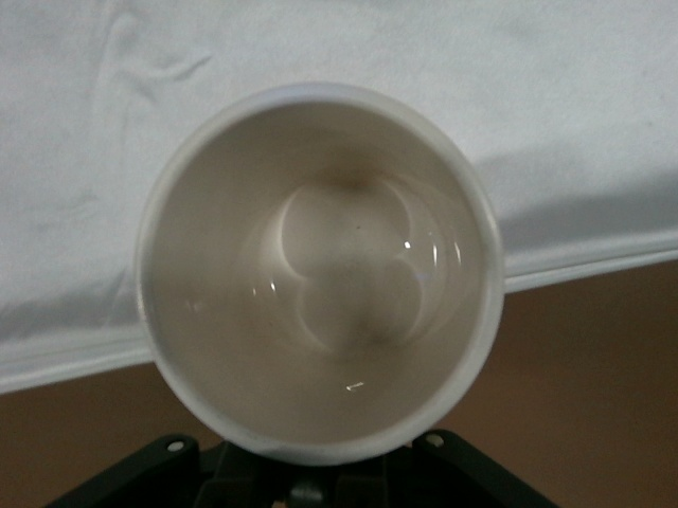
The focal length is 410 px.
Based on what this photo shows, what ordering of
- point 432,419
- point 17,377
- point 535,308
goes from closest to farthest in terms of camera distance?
point 432,419, point 535,308, point 17,377

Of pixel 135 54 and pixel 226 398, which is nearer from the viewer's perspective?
pixel 226 398

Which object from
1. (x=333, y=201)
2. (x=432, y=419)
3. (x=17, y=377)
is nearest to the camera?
(x=432, y=419)

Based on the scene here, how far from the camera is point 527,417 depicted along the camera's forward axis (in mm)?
260

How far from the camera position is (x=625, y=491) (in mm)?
258

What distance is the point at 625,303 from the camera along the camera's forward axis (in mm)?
244

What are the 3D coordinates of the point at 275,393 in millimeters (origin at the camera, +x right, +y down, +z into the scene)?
(-22, 46, 137)

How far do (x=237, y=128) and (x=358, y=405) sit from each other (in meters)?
0.093

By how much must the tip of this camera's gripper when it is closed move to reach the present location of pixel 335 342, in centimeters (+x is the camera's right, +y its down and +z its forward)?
(0.8, -2.1, 2.2)

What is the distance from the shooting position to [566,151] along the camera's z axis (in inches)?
9.03

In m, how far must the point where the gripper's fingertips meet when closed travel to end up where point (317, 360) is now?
0.020

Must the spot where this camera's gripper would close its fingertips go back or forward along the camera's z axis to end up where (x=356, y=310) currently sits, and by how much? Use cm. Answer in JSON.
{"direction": "forward", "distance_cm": 2.1}

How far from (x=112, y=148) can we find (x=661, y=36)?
32.5cm

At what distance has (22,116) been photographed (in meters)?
0.263

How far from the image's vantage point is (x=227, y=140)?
0.372ft

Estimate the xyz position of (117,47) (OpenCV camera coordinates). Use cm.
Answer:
(-14.1, -13.1, 25.5)

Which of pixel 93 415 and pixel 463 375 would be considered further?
pixel 93 415

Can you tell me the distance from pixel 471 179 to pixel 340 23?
15.4cm

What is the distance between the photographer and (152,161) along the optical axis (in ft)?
0.847

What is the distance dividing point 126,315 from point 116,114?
129 mm

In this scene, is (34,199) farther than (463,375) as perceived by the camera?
Yes

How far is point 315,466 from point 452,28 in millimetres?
235

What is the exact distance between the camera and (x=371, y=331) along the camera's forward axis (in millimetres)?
184

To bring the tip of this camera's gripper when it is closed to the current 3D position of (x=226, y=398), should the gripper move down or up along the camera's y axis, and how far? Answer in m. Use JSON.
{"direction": "up", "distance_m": 0.018}

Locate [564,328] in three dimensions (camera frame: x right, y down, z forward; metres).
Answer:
(0.137, 0.045, 0.250)

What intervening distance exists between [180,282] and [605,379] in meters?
0.256

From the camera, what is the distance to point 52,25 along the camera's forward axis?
0.844 feet
